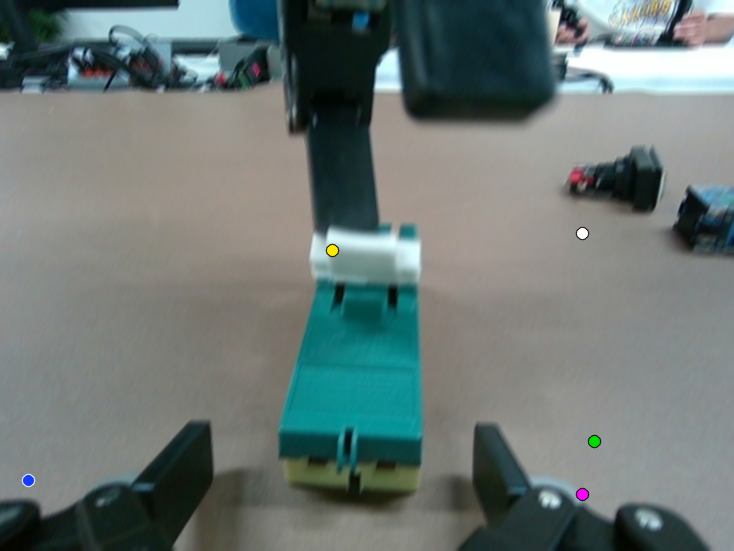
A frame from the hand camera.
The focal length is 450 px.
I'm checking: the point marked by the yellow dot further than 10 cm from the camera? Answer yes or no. Yes
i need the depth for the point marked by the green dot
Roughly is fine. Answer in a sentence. The point marked by the green dot has a depth from the camera of 16 cm.
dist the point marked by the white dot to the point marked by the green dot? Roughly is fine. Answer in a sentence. Measured in 3D, the distance from the point marked by the white dot to the point marked by the green dot is 17 cm.
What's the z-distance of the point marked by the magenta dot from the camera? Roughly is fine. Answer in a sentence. The point marked by the magenta dot appears at a camera distance of 14 cm.
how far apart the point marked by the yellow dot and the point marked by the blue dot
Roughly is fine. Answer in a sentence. From the point marked by the yellow dot to the point marked by the blue dot it is 13 cm.
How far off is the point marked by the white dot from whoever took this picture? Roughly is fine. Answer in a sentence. The camera sees the point marked by the white dot at a depth of 29 cm.
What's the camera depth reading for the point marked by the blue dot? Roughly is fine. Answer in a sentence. Along the camera's viewing axis, the point marked by the blue dot is 15 cm out.
